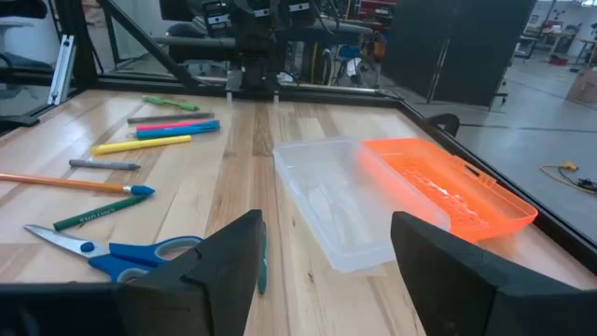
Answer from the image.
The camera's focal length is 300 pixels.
Q: With the yellow pencil at pixel [106, 148] as the reference, is the scissors at pixel [125, 260] down or up on screen?
A: Down
Q: Against the scissors at pixel [125, 260] as a reference, what is the depth of the yellow pencil at pixel [106, 148] relative to the camera? Answer farther or closer.
A: Farther
Q: Is the yellow pencil at pixel [106, 148] to the left or right of the gripper in the image?
A: Left
Q: To get the grey pen at pixel [125, 166] to the scissors at pixel [125, 260], which way does it have to go in the frame: down or up?
A: Down
Q: Would the gripper be described as being to the right of the grey pen at pixel [125, 166]? (yes/no)
A: Yes
Q: Would you say the scissors at pixel [125, 260] is to the right of my fingertips? (yes/no)
A: No
Q: Does moving the gripper forward 0.59m result in the fingertips passing the grey pen at pixel [125, 166]? (yes/no)
A: Yes
